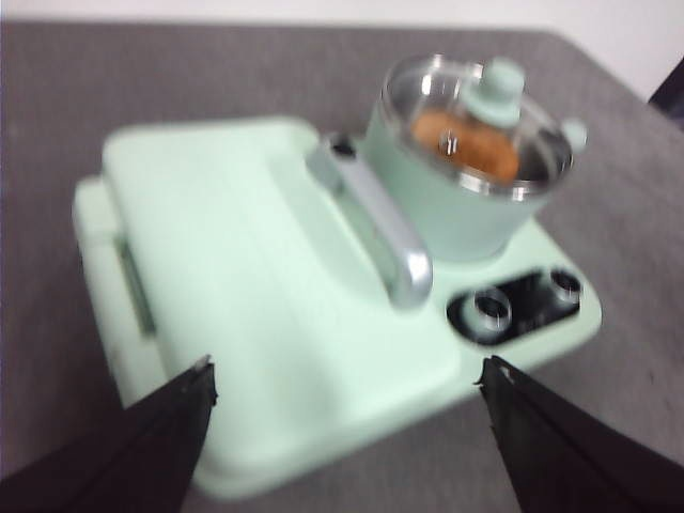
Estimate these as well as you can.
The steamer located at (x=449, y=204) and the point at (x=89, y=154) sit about 0.318 meters from each other.
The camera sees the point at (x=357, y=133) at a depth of 0.565 meters.
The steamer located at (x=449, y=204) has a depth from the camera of 0.340 meters.
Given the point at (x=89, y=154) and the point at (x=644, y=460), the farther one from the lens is the point at (x=89, y=154).
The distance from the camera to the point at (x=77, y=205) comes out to 0.304 meters.
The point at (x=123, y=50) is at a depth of 0.540 meters.
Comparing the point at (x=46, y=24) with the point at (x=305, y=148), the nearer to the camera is the point at (x=305, y=148).
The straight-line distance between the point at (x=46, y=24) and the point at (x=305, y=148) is 0.376 meters.
